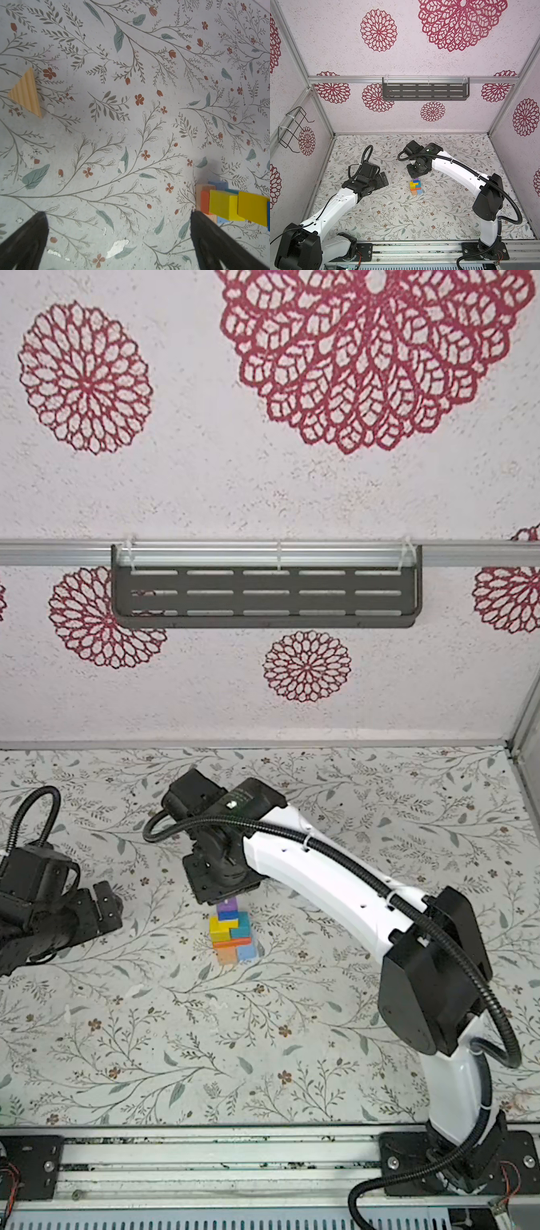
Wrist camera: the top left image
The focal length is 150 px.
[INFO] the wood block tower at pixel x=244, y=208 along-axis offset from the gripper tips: 6.7 centimetres.
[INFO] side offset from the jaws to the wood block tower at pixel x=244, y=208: Right by 15.7 centimetres.
